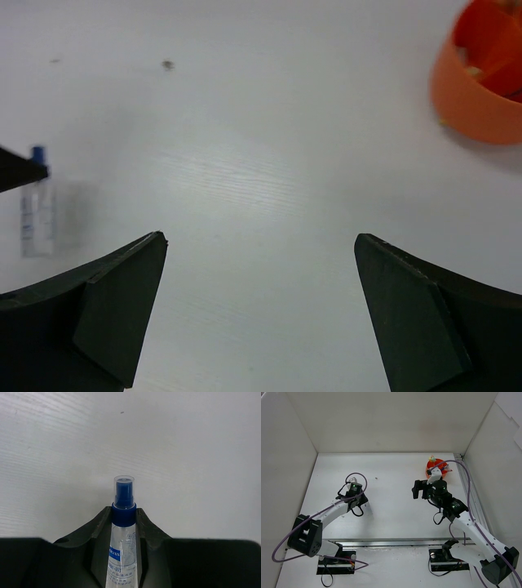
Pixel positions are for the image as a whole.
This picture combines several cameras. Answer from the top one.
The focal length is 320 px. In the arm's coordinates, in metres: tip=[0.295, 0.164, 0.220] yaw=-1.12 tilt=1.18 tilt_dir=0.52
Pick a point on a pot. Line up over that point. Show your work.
Pot: pixel (469, 102)
Going straight down, the gripper lands at: (293, 275)
Error right in the picture: about 0.182 m
Error up in the picture: about 0.156 m
Picture right, in the arm's axes = (cos(yaw), sin(yaw)) = (cos(-1.12), sin(-1.12)) = (0.436, -0.900)
Picture up, in the arm's axes = (-sin(yaw), cos(yaw)) = (0.900, 0.436)
Move = error right * picture right + error up * picture up = 0.182 * (0.436, -0.900) + 0.156 * (0.900, 0.436) = (0.220, -0.096) m
Goal = tip + move = (0.295, 0.164) + (0.220, -0.096) = (0.515, 0.068) m
Length of the move = sqrt(0.220^2 + (-0.096)^2) = 0.240 m
Already lined up (within 0.02 m)? 0.240 >= 0.02, so no
